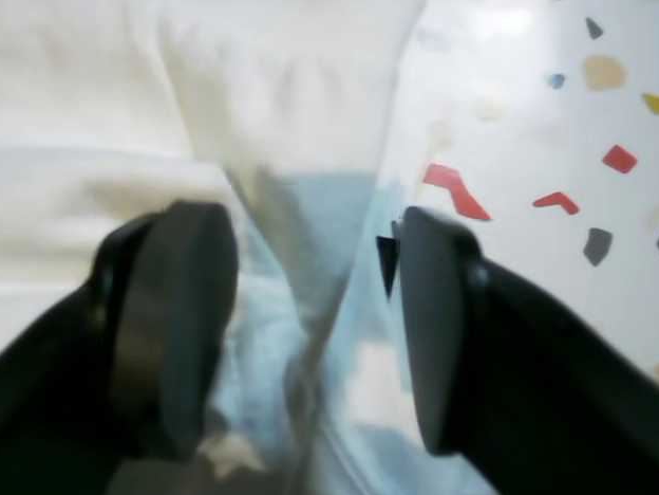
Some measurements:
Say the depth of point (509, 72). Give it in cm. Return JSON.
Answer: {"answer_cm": 16.7}
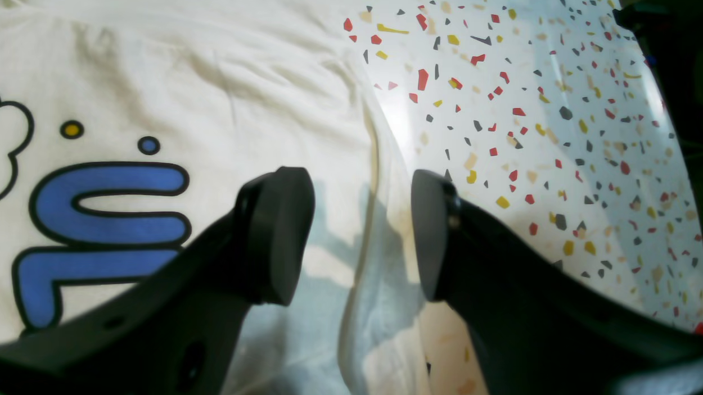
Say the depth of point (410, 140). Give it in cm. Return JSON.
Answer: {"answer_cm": 24.1}
